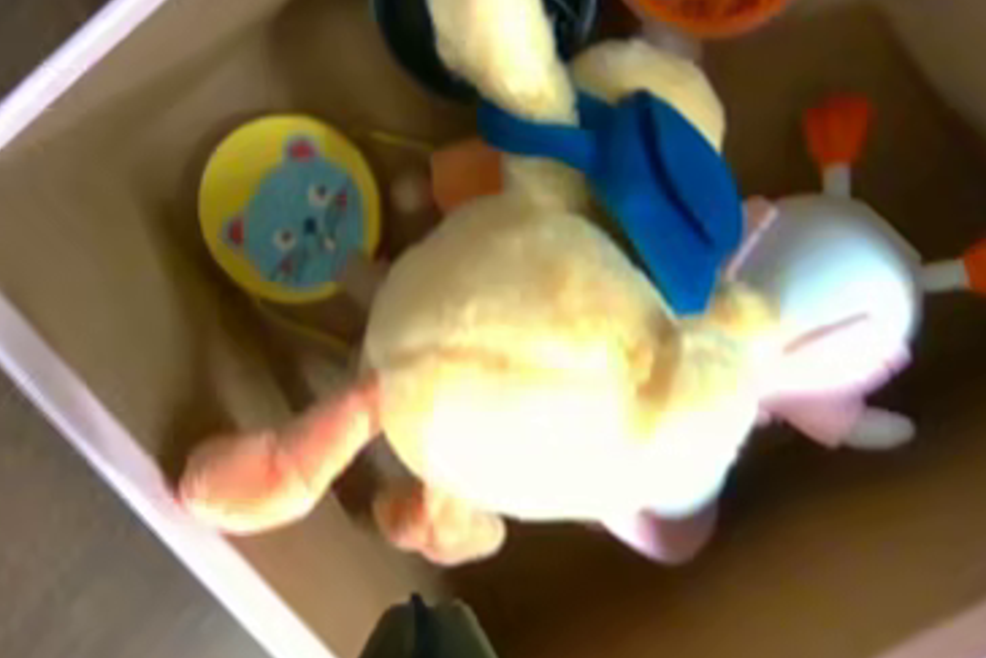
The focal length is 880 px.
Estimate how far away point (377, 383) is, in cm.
15.7
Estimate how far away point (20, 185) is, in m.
0.17
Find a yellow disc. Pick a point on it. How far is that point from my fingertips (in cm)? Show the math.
Where the fingertips would meet: at (428, 649), depth ~ 9.5 cm
Yellow disc: at (285, 188), depth ~ 23.2 cm
Ahead = object depth - fingertip depth = 23.2 - 9.5 = 13.7 cm
Right of the fingertips ~ -3.9 cm
Down from the fingertips ~ -7.3 cm
Straight-line distance = sqrt(ahead**2 + right**2 + down**2) = sqrt(13.7**2 + (-3.9)**2 + (-7.3)**2) = 16.0 cm
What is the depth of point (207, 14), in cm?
16.7
